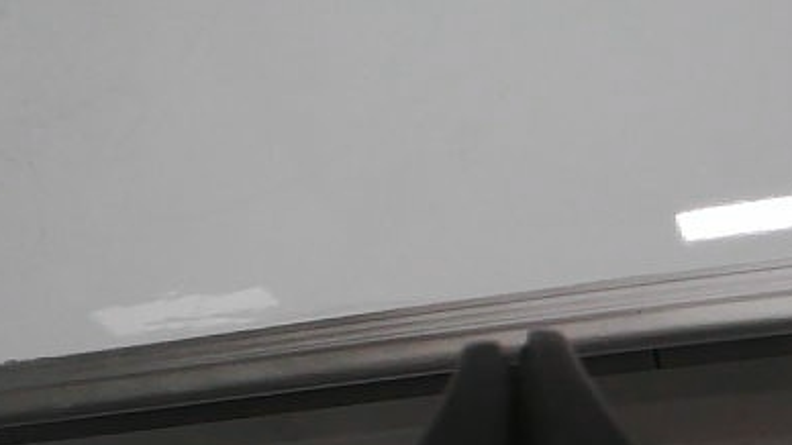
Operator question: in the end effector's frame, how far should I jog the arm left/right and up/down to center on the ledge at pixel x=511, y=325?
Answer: Left: 0.001 m, down: 0.091 m.
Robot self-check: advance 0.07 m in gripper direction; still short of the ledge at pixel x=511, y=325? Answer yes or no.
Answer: Yes.
